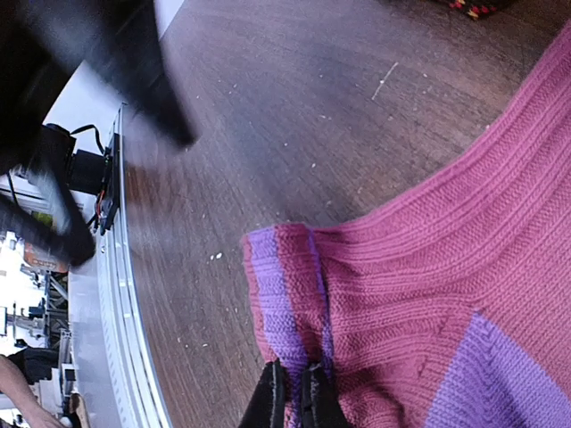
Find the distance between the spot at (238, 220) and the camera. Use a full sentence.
The spot at (238, 220) has a depth from the camera of 6.0 inches.
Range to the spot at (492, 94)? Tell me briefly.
The depth of the spot at (492, 94) is 2.9 inches.
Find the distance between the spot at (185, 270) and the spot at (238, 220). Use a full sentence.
The vector from the spot at (185, 270) to the spot at (238, 220) has a length of 2.4 inches.
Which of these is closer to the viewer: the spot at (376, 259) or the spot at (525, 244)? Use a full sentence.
Comparing the spot at (376, 259) with the spot at (525, 244), the nearer to the camera is the spot at (525, 244).
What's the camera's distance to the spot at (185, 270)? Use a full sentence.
In this image, the depth of the spot at (185, 270) is roughly 7.2 inches.
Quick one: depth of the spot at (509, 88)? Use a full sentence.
The z-distance from the camera to the spot at (509, 88) is 2.8 inches.
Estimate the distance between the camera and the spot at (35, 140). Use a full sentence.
The spot at (35, 140) lies at roughly 3.9 inches from the camera.
